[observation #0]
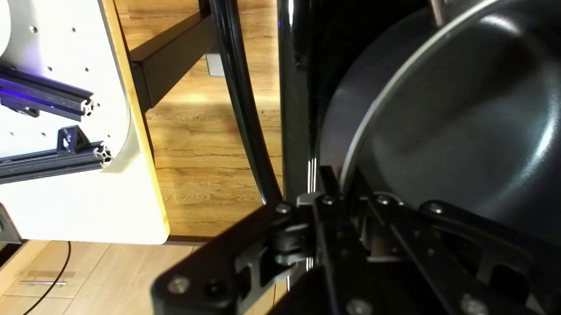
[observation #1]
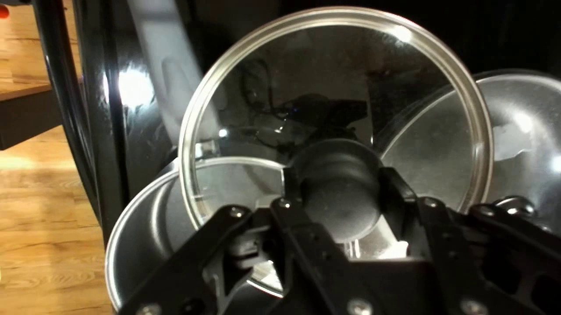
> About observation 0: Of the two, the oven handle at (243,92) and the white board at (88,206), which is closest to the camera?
the oven handle
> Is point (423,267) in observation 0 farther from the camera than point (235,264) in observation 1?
nope
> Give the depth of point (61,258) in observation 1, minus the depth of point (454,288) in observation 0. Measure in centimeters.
121.1 cm
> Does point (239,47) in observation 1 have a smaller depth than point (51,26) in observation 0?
yep
